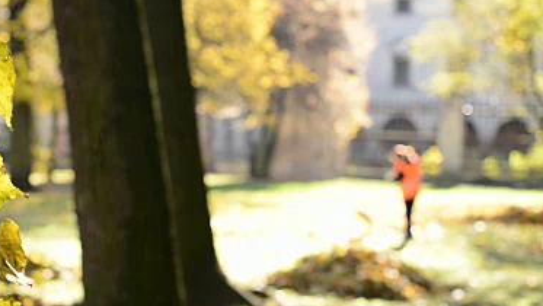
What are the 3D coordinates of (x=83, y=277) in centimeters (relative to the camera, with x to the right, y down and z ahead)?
(-121, 80, 841)

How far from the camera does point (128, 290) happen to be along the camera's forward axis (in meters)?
8.31

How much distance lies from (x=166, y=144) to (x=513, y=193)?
38786 mm

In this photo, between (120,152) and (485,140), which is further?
(485,140)

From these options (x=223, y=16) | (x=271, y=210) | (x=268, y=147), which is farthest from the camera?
(x=268, y=147)

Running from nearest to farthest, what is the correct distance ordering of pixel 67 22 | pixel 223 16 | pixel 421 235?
pixel 67 22 < pixel 421 235 < pixel 223 16

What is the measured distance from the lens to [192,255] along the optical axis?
41.6 feet

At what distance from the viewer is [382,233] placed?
26435 millimetres

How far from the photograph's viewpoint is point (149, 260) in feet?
27.3

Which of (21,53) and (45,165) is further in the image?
(45,165)

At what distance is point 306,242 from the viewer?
2533 centimetres

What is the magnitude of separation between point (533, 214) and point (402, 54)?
46.8 meters

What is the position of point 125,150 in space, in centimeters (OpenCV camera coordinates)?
(-92, -1, 820)

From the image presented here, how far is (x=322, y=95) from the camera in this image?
52104 millimetres

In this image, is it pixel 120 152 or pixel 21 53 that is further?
pixel 21 53

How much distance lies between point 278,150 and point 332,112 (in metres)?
3.34

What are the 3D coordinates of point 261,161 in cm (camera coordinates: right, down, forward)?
(-42, 33, 5414)

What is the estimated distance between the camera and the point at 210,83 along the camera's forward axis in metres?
43.3

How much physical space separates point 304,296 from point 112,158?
7472mm

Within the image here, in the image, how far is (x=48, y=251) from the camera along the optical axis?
21292mm

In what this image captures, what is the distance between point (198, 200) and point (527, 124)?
51527 mm

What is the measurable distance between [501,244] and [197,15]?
2002cm

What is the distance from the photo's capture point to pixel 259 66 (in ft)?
143
